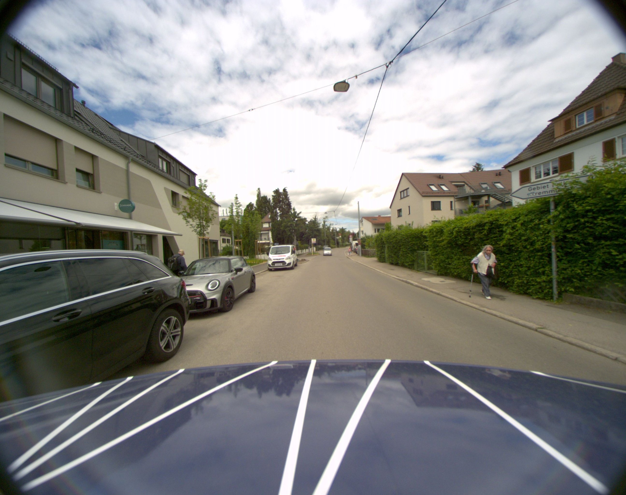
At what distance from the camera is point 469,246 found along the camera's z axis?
322 inches

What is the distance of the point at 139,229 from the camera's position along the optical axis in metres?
10.7

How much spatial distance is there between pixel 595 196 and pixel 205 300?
28.5 feet

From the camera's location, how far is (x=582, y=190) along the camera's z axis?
4993mm

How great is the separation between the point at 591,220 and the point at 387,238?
12838mm

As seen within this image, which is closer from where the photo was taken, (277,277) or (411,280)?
(411,280)

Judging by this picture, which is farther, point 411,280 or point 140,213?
point 140,213

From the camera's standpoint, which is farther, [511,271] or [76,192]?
[76,192]

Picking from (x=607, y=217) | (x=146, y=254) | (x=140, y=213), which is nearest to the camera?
(x=607, y=217)

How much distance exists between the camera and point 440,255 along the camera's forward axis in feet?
33.7

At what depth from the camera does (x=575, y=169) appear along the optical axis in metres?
14.7

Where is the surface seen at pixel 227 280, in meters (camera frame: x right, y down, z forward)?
(-2.38, 0.82, 6.01)

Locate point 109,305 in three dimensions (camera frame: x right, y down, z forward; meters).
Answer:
(-2.38, 0.64, 2.55)

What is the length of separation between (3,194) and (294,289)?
9938 millimetres

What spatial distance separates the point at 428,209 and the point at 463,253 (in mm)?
24950

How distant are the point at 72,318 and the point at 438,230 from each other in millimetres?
11125

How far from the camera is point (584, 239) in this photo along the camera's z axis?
188 inches

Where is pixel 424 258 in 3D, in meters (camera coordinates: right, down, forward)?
(6.63, 0.52, 13.26)

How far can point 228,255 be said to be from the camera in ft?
132

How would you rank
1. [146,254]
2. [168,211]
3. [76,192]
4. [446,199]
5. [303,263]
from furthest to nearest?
[446,199], [303,263], [168,211], [146,254], [76,192]

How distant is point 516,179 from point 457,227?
16.2 metres

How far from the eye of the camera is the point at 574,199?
4827 mm

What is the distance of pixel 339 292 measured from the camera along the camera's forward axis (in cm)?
827
